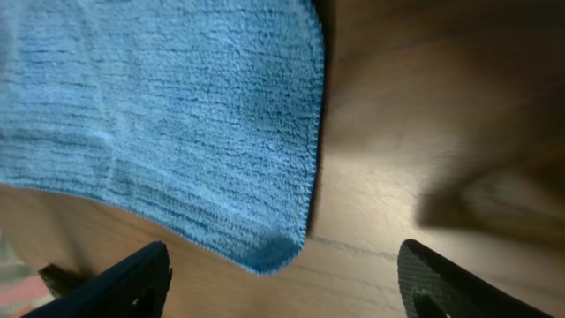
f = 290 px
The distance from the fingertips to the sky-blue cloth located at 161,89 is 4 inches.
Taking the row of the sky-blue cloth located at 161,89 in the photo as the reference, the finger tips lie below it.
